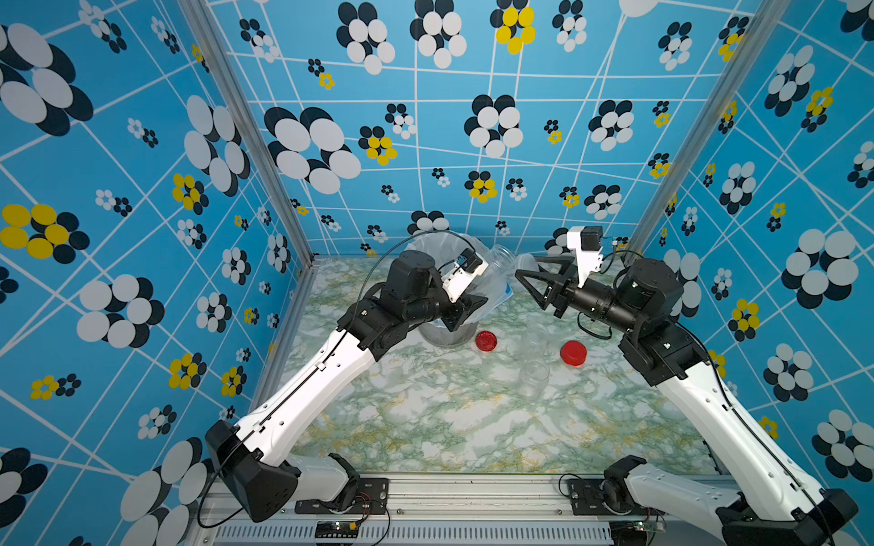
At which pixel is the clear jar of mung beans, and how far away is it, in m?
(537, 348), 1.009 m
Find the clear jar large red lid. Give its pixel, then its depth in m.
(531, 385), 0.928 m
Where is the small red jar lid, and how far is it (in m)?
(486, 341), 1.011 m
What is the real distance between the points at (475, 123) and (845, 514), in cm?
94.7
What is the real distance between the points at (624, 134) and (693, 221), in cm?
31.4
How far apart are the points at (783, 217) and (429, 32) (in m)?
0.853
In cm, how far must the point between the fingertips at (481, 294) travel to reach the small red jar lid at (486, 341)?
37.0
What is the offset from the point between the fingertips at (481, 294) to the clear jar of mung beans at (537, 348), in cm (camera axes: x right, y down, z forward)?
20.2, 16.9, 33.3
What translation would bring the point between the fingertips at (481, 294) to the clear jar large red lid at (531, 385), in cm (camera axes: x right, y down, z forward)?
16.5, 25.8, 25.2
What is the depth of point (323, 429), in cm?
85.2
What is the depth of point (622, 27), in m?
0.740
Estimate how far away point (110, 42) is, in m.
0.540
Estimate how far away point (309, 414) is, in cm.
43.4
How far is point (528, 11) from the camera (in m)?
0.722
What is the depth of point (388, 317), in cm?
49.5
